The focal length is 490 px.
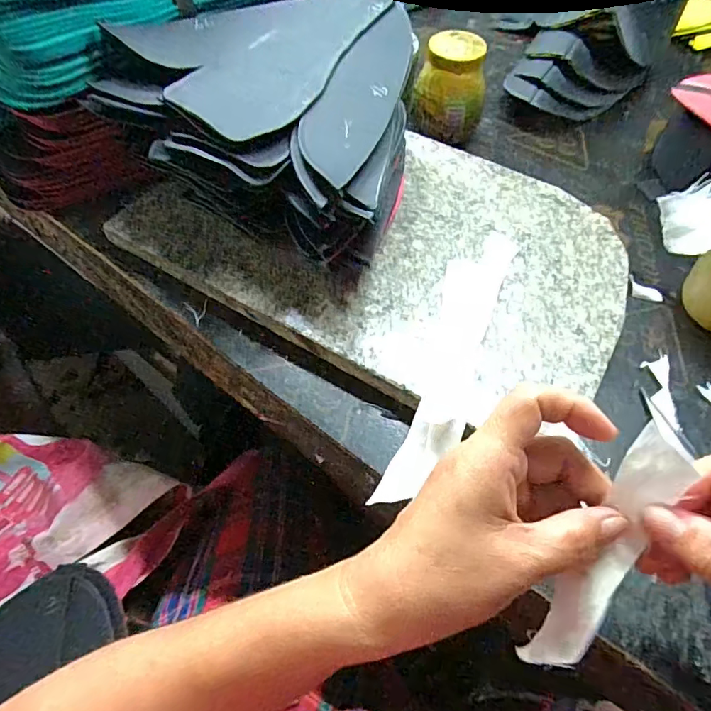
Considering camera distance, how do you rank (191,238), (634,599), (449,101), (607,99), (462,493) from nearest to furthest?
(462,493), (634,599), (191,238), (449,101), (607,99)

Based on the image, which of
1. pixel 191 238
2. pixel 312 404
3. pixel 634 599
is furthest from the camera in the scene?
pixel 191 238

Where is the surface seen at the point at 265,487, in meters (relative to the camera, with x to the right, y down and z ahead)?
(-0.101, 0.149, 0.558)

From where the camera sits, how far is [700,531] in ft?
0.65

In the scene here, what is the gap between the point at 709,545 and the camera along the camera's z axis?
19.4 cm

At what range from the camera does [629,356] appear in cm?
38.2

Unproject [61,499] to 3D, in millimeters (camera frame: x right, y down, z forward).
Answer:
(-293, 143, 492)

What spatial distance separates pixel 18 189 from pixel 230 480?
352mm

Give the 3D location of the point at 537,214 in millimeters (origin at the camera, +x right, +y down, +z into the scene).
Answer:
(163, -126, 443)

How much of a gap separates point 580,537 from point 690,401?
0.721 ft

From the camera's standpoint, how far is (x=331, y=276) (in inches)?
15.46

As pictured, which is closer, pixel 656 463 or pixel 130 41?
pixel 656 463

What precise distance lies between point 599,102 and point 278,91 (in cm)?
39.4

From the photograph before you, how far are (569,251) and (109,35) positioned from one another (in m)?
0.40

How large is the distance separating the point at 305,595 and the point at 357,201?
0.24 meters

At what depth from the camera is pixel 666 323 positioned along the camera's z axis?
39.9 cm

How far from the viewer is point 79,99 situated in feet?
1.28

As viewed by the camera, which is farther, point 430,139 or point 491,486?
point 430,139

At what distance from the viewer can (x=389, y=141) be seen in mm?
378

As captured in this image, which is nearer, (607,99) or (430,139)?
(430,139)

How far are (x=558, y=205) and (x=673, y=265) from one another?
111 millimetres

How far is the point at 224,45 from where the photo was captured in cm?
40.4

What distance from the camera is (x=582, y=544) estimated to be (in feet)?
0.66
